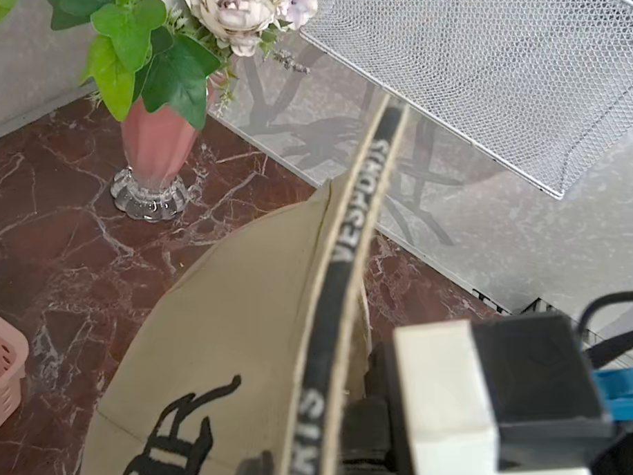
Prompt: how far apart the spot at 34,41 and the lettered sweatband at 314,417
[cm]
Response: 67.1 cm.

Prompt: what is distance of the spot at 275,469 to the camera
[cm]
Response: 6.9 cm.

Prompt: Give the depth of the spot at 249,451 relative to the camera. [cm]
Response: 11.8 cm.

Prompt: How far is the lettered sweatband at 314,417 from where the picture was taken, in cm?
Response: 7.2 cm.

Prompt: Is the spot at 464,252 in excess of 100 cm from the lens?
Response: No.

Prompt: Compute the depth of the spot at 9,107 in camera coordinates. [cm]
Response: 57.3 cm.

